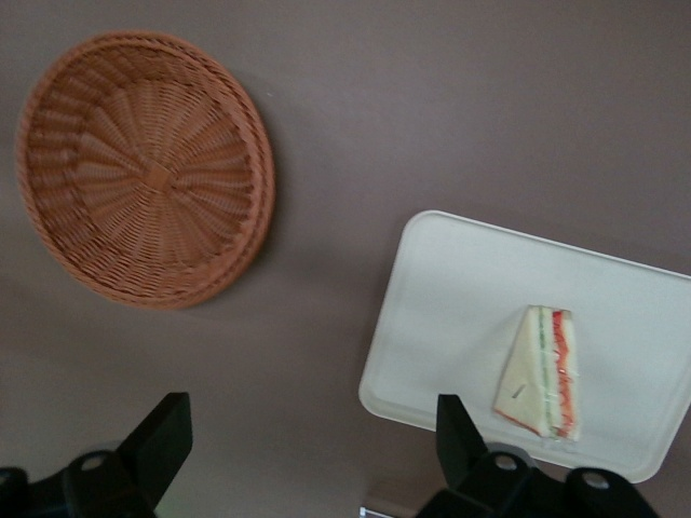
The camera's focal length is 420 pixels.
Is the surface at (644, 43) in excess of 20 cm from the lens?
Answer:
Yes
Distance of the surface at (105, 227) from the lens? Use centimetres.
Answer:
Roughly 50.6 cm from the viewpoint.
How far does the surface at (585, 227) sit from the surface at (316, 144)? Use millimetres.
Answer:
316 mm
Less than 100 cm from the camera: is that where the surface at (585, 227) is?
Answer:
Yes
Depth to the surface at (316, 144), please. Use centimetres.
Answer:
About 47.5 cm.
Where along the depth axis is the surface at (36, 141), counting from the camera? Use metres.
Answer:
It's about 0.460 m away.
